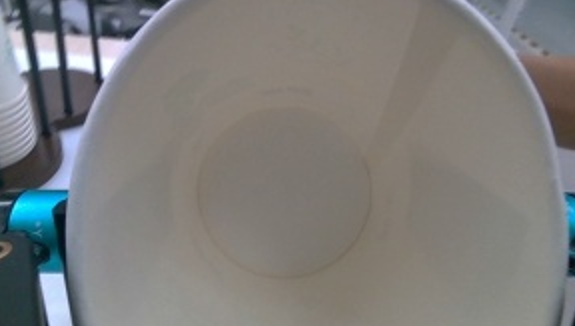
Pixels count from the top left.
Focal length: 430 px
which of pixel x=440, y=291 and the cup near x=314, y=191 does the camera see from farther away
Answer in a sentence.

It would be the cup near x=314, y=191.

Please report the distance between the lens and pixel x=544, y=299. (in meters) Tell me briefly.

Approximately 0.077 metres.

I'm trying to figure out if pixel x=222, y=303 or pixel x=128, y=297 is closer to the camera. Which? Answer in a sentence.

Pixel x=128, y=297 sits closer.

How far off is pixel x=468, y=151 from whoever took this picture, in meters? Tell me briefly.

Close to 0.091 metres.

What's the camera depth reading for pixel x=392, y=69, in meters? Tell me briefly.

About 0.096 metres from the camera.

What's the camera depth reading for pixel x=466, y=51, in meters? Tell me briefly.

Close to 0.086 metres.

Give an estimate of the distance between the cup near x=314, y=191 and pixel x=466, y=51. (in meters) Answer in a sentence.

My estimate is 0.050 metres.

